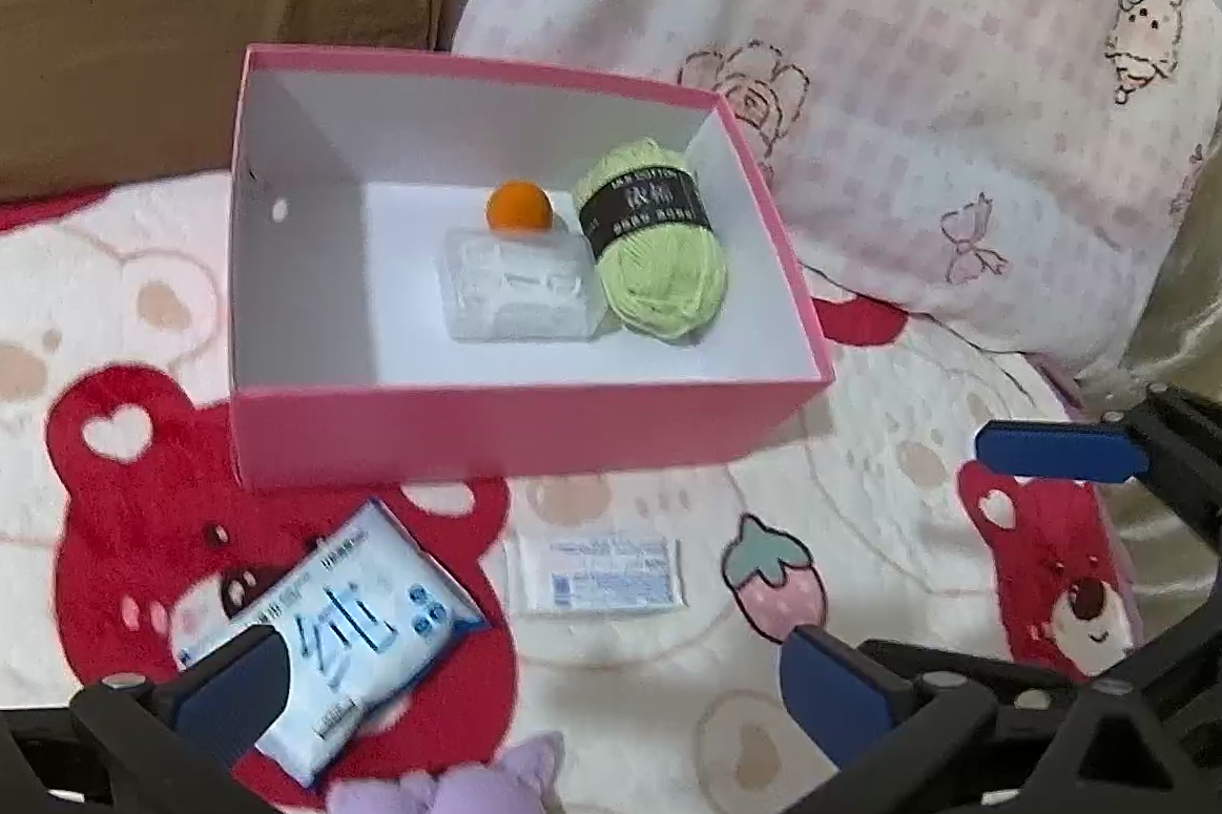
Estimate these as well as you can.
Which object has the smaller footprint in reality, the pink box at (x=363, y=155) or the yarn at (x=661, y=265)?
the yarn
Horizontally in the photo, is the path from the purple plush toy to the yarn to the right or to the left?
right
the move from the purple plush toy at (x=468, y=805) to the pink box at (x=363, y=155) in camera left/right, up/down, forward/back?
0.073 m left / 0.325 m up / 0.132 m forward
